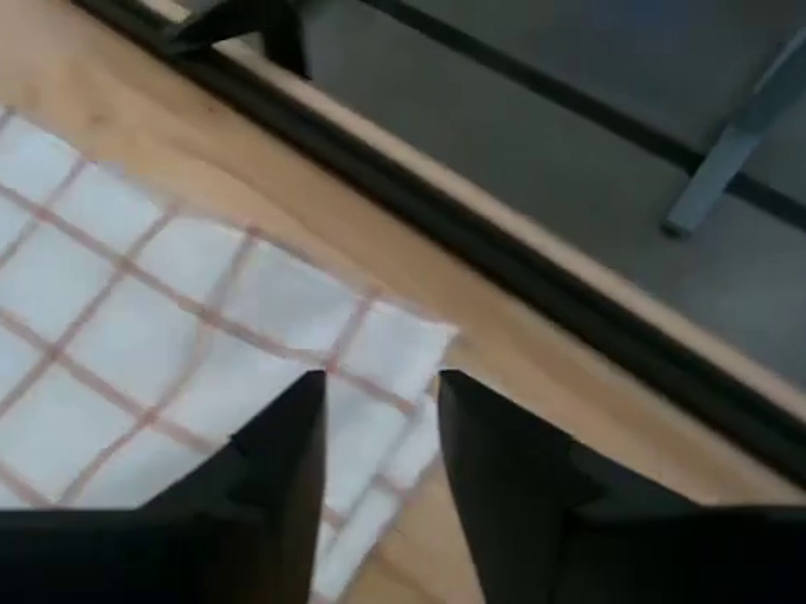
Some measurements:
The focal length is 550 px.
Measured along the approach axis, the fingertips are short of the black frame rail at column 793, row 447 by 11.0 centimetres.
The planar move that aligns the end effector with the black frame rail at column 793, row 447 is 19.4 centimetres to the right and 9.0 centimetres down.
